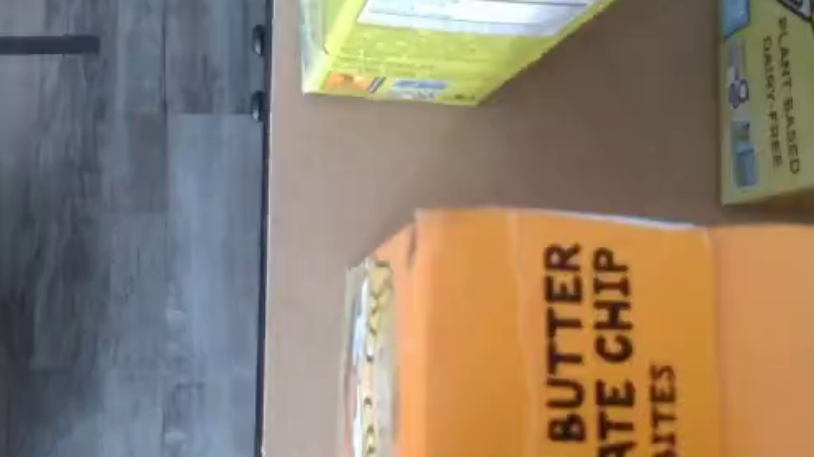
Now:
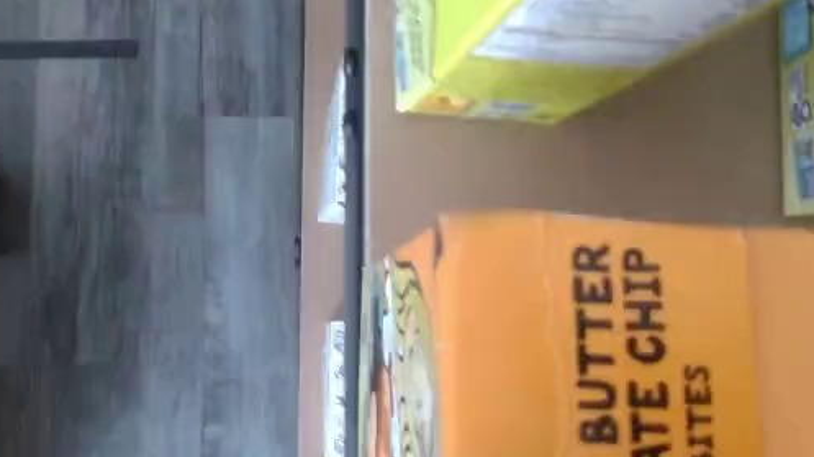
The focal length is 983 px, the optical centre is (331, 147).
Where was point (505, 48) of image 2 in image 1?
[391, 13]
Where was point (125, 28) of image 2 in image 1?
[86, 24]
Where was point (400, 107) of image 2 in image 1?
[305, 88]
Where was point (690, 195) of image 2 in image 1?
[620, 183]
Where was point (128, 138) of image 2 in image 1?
[88, 136]
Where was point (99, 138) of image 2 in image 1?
[58, 136]
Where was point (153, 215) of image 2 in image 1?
[113, 215]
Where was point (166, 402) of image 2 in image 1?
[125, 407]
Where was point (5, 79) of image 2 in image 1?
out of view
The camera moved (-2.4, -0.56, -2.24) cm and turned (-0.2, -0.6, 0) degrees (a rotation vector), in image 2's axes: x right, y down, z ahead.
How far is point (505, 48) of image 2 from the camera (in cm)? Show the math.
In image 1: (391, 13)
Lens distortion: small
With the camera's turn undone = (391, 13) rotated by (0.2, 0.6, 0) degrees = (401, 9)
Parallax in x = 401 − 505 = -104 px
Pixels from centre = 401 − 331 = 70 px
Depth = (focal length × move right − pixels from centre × move ahead) / parallax = (983 × (-2.4) − 70 × (-2.24)) / (-104) = (-2359.2 − (-156.8)) / (-104) = -2202.4 / (-104) = 21.2 cm
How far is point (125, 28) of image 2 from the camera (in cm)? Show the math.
In image 1: (86, 24)
Lens distortion: small
With the camera's turn undone = (86, 24) rotated by (0.2, 0.6, 0) degrees = (97, 21)
Parallax in x = 97 − 125 = -28 px
Pixels from centre = 97 − 331 = -234 px
Depth = (focal length × move right − pixels from centre × move ahead) / parallax = (983 × (-2.4) − (-234) × (-2.24)) / (-28) = (-2359.2 − 524.16) / (-28) = -2883.36 / (-28) = 103.0 cm
